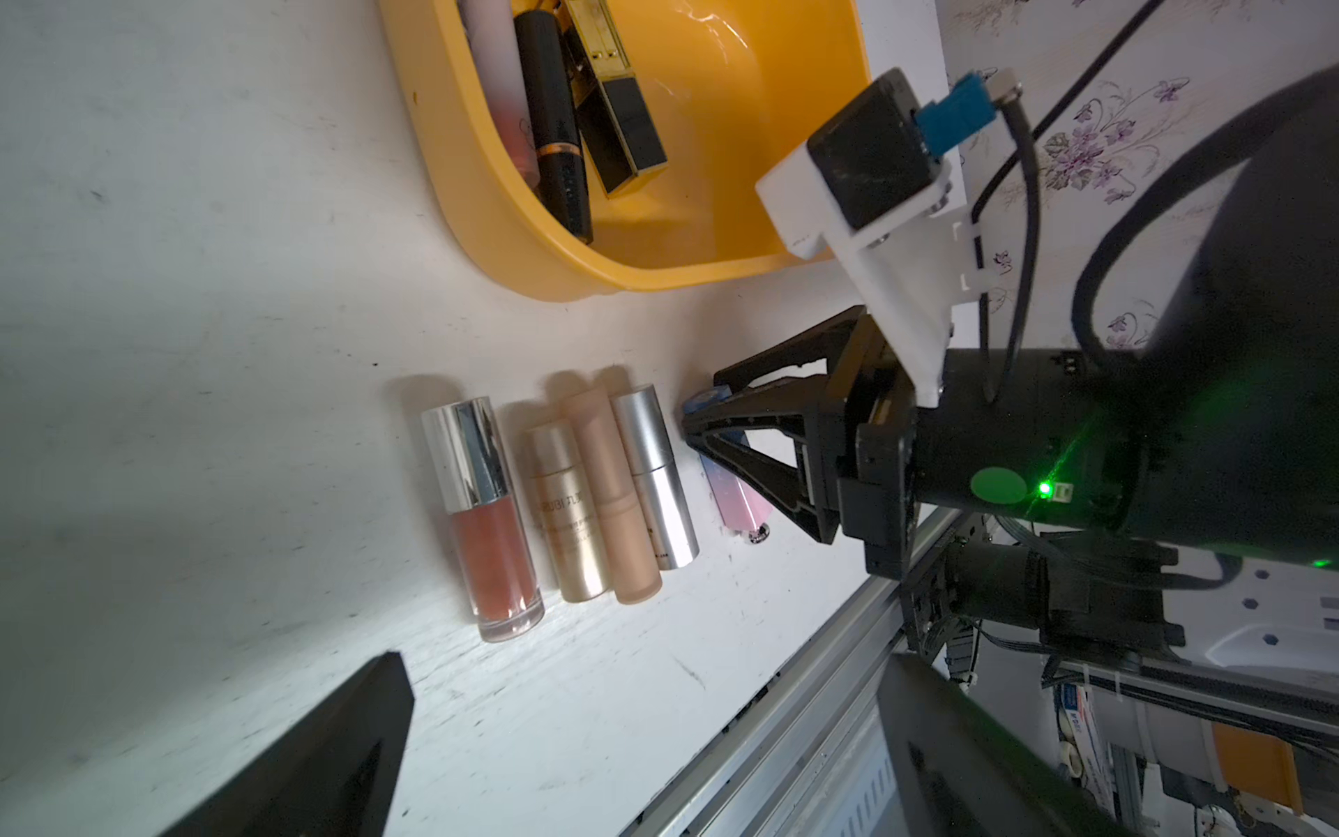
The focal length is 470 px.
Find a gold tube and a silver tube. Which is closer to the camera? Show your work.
Gold tube: at (565, 521), depth ≈ 17.6 cm
Silver tube: at (656, 478), depth ≈ 20.0 cm
Compare the depths: 17.6 < 20.0
Answer: gold tube
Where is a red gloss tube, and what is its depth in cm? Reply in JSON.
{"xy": [489, 521], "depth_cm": 15.4}
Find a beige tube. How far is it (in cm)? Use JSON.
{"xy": [615, 501], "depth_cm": 18.8}
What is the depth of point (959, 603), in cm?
41.4
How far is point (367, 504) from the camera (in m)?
0.147
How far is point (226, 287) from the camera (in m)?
0.129
